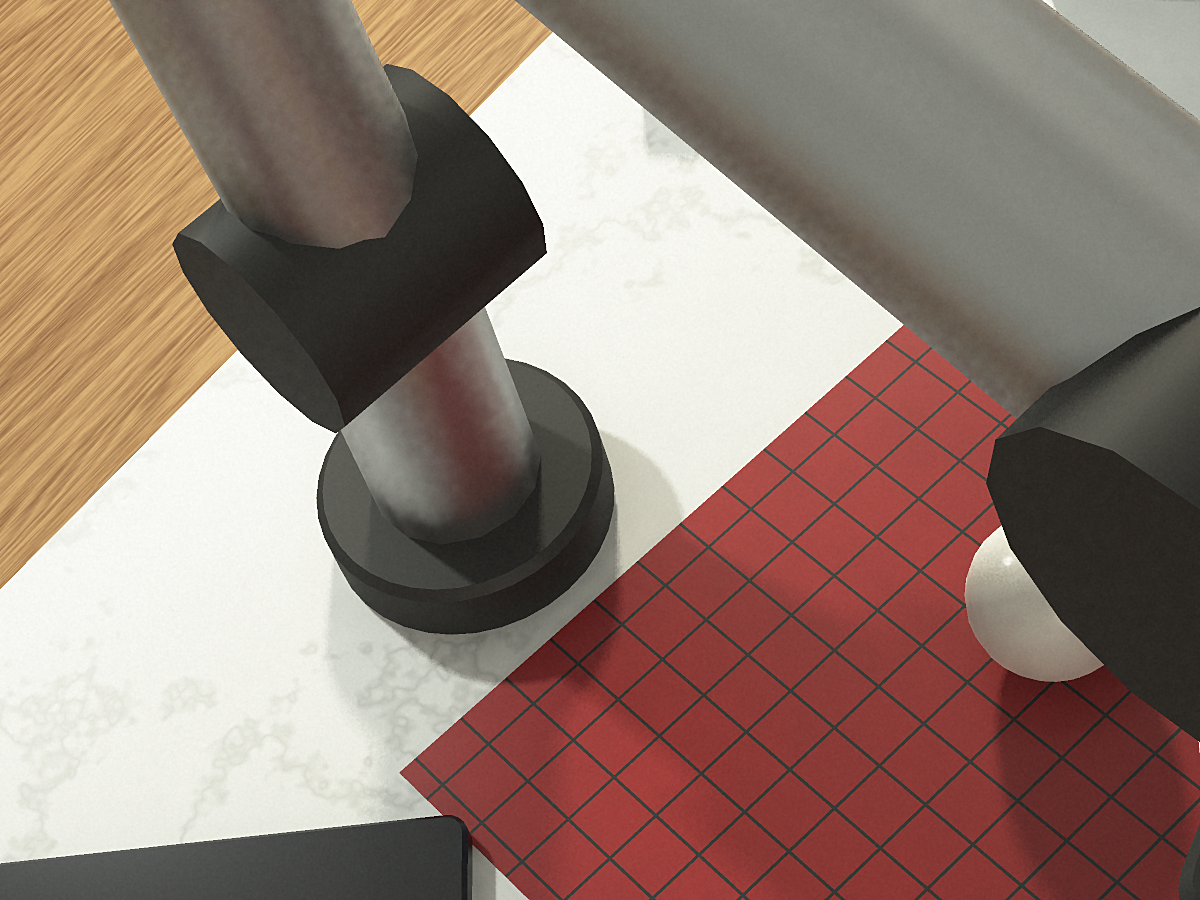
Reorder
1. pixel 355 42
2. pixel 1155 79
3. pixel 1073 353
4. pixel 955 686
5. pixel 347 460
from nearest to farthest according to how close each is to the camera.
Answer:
pixel 1073 353 < pixel 355 42 < pixel 955 686 < pixel 347 460 < pixel 1155 79

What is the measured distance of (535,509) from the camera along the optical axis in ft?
3.609

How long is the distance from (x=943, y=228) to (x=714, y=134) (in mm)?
63

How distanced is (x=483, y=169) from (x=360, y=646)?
0.833 ft

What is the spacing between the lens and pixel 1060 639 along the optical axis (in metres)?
0.998

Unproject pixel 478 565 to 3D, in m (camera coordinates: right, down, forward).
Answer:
(-0.051, 0.049, 1.089)

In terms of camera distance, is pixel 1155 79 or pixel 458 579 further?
pixel 1155 79

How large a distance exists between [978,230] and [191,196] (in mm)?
1925

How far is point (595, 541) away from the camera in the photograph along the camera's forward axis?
3.650 feet

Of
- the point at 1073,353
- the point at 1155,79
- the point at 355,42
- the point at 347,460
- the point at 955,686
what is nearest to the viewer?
the point at 1073,353

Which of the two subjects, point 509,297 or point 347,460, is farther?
point 509,297

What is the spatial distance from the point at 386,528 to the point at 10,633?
187 millimetres

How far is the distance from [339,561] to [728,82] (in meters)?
0.573

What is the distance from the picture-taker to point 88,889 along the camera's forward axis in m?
1.063

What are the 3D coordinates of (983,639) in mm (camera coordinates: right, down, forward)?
(151, 75, 1019)

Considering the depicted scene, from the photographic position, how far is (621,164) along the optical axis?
1247 mm

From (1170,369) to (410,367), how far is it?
1.656 ft

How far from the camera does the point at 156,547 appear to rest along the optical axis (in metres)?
1.171

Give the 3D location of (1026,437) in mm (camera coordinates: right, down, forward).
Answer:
(87, -3, 527)

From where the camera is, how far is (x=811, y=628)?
1081mm

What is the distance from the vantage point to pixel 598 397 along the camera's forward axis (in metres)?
1.171

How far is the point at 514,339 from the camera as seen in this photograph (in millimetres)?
1199

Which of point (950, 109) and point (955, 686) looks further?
point (955, 686)
